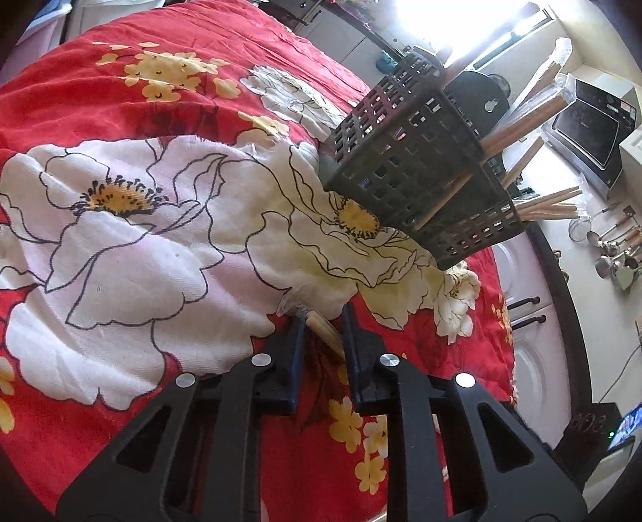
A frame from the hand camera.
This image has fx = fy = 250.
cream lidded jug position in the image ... can't see any cream lidded jug
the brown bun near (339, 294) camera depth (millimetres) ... brown bun not found
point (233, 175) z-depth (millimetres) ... 116
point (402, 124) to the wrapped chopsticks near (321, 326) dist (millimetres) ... 116
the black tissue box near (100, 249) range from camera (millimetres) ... can't see any black tissue box
